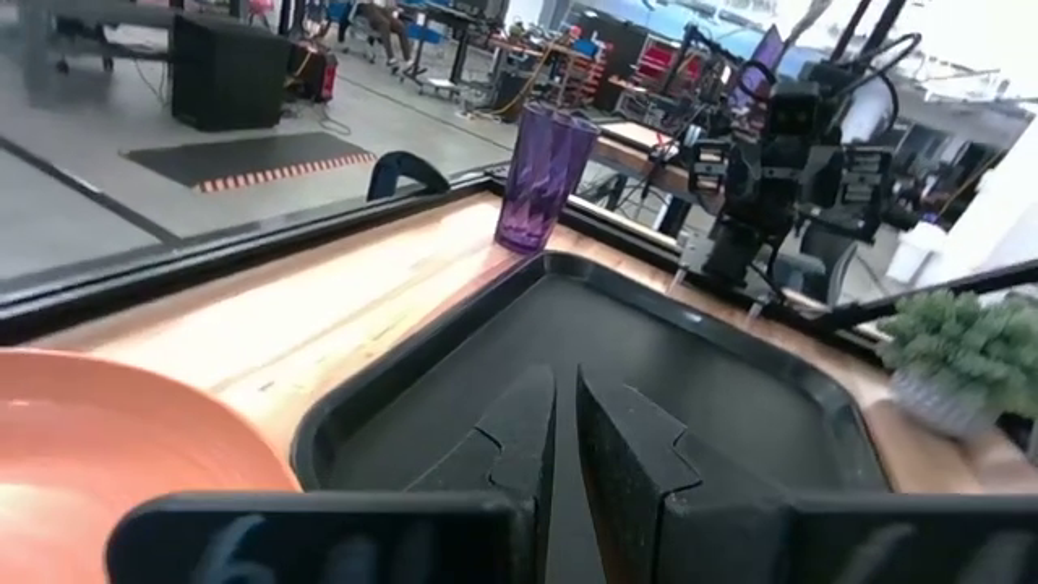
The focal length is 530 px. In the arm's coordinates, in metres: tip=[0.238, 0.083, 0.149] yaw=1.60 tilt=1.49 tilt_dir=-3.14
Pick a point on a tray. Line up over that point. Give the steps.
Tray: at (560, 315)
Going straight down, the gripper lands: below the picture
Gap right in the picture ≈ 0.075 m
Gap up in the picture ≈ 0.368 m
Picture right, in the arm's axes = (cos(yaw), sin(yaw)) = (cos(1.60), sin(1.60)) = (-0.029, 1.000)
Picture up, in the arm's axes = (-sin(yaw), cos(yaw)) = (-1.000, -0.029)
Move = gap right * picture right + gap up * picture up = 0.075 * (-0.029, 1.000) + 0.368 * (-1.000, -0.029) = (-0.370, 0.064) m
Target = tip + move = (0.238, 0.083) + (-0.370, 0.064) = (-0.132, 0.147) m
Length of the move = sqrt((-0.370)^2 + 0.064^2) = 0.375 m
Already lined up (within 0.02 m)? 0.375 >= 0.02, so no
